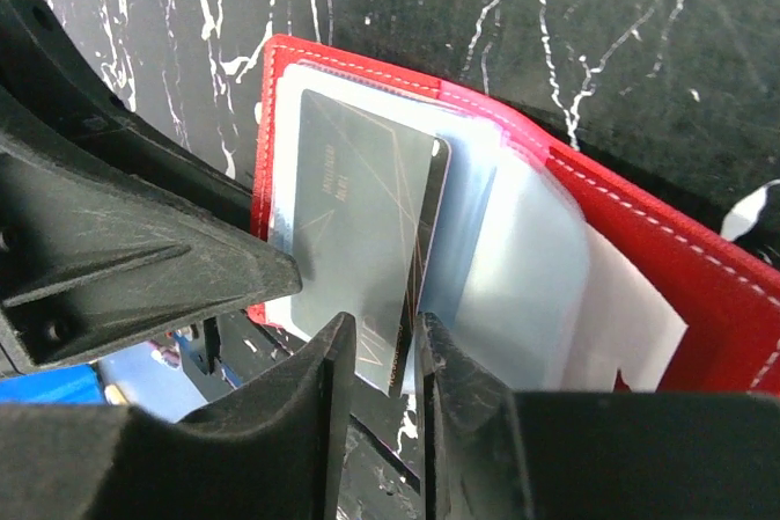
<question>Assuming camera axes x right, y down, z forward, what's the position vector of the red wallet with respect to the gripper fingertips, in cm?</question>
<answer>(7.6, -0.6, -5.2)</answer>
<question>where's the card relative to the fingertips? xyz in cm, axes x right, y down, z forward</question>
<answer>(-0.2, -4.4, -1.2)</answer>
